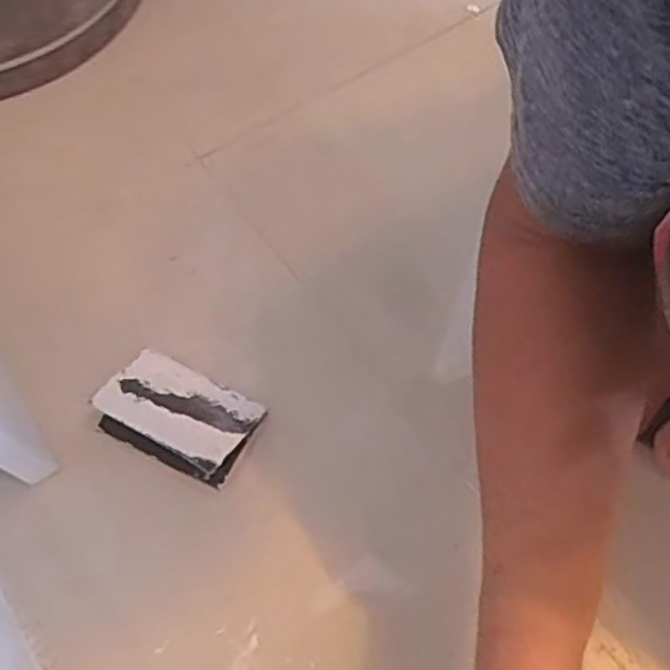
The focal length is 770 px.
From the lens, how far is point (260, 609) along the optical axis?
1.464 feet

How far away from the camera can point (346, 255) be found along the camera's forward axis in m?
0.575

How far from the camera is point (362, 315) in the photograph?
547mm

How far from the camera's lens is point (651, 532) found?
46.5 cm

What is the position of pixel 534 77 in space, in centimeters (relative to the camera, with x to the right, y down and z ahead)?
(7.6, -9.7, 28.9)

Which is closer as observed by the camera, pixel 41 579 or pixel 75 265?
pixel 41 579

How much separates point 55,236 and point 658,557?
449 mm

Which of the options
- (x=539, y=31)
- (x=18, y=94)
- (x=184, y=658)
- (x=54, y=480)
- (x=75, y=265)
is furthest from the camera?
(x=18, y=94)

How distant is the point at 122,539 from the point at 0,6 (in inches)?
15.02

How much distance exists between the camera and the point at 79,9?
595 mm

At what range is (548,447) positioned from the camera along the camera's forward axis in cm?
34.1

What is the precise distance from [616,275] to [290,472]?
23.4 centimetres

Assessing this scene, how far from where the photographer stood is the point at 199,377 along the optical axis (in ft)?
1.656

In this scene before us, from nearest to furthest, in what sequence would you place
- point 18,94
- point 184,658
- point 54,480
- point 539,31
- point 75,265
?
1. point 539,31
2. point 184,658
3. point 54,480
4. point 75,265
5. point 18,94

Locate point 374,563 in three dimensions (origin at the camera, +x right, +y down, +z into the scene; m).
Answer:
(0.024, 0.138, 0.460)

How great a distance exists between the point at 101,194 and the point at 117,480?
0.217 metres

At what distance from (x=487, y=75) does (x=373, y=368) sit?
1.006 feet

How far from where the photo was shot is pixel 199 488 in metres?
0.478

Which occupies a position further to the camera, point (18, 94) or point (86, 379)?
point (18, 94)

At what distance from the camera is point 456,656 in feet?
1.408

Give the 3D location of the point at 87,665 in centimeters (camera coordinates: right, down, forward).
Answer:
(-13.7, 18.4, 42.7)

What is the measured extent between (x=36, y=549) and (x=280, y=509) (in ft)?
0.477

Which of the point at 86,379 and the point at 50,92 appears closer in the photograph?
the point at 86,379
